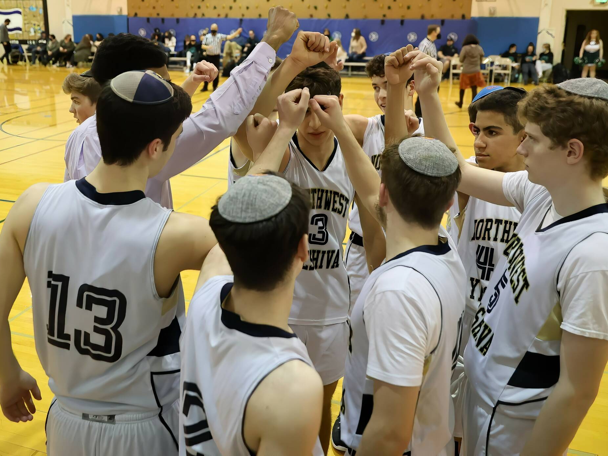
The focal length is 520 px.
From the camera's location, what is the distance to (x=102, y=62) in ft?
8.03

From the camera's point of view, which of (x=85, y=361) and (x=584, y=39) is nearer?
(x=85, y=361)

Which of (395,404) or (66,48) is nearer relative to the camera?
(395,404)

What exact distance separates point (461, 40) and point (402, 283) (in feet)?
76.2

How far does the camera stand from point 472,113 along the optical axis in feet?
10.00

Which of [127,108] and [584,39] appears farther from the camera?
[584,39]

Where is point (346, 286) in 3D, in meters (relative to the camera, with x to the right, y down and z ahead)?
(0.24, 0.34, 2.98)

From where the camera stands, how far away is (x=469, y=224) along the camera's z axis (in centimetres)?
294

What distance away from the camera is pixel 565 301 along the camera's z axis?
1756 millimetres

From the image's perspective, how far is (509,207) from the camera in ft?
9.27

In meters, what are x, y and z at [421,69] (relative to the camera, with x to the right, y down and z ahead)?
(0.55, -0.74, 2.44)

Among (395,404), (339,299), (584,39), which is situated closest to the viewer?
(395,404)

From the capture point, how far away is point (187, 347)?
4.91 ft

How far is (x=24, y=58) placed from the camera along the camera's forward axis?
86.0 feet

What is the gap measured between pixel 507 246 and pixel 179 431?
60.8 inches

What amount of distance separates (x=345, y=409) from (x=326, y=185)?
4.28ft

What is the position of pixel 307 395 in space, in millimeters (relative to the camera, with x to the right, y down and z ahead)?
(8, 403, 1243)

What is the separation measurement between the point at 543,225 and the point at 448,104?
1514 centimetres

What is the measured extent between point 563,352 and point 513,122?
4.98 ft

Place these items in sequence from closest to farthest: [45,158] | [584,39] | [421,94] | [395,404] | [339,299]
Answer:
[395,404] → [421,94] → [339,299] → [45,158] → [584,39]

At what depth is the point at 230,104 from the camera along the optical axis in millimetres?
2320

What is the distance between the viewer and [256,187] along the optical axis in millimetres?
1363

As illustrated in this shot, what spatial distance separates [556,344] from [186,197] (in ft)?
20.7
